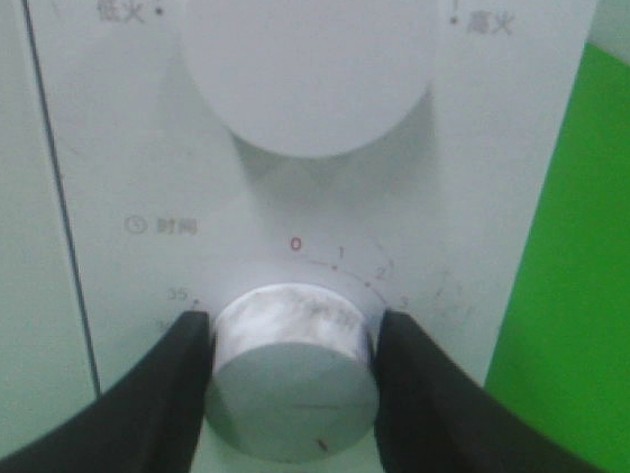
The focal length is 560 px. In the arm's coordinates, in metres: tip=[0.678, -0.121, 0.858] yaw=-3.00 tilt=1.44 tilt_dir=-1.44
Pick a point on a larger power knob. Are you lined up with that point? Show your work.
Larger power knob: pixel (309, 42)
Going straight down, the gripper lands at: (293, 353)
Gap right in the image ≈ -0.002 m
Gap up in the image ≈ -0.011 m, after correcting for the viewing angle (in raw pixels, the point is above the landing spot)
Image right, in the arm's axes = (cos(yaw), sin(yaw)) = (cos(-3.00), sin(-3.00)) = (-0.990, -0.141)
Image up, in the arm's axes = (-sin(yaw), cos(yaw)) = (0.141, -0.990)
Move = gap right × image right + gap up × image up = -0.002 × (-0.990, -0.141) + (-0.011) × (0.141, -0.990) = (0.000, 0.011) m
Target = tip + move = (0.678, -0.121) + (0.000, 0.011) = (0.678, -0.110) m
Distance to move = √(0.000² + 0.011²) = 0.011 m
Lined up (within 0.02 m)? 0.011 < 0.02, so yes
